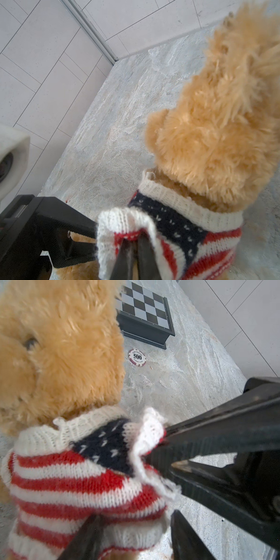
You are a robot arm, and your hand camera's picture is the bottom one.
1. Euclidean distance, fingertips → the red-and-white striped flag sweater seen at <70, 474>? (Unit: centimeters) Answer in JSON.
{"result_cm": 4.6}
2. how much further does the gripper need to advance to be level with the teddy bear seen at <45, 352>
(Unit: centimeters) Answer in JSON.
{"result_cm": 3.7}
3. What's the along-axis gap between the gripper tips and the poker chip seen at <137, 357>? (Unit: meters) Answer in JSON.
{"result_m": 0.299}
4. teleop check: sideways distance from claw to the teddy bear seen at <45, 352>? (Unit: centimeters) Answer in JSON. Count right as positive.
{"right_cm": -5.0}
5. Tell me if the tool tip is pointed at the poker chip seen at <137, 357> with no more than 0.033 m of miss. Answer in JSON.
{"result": false}
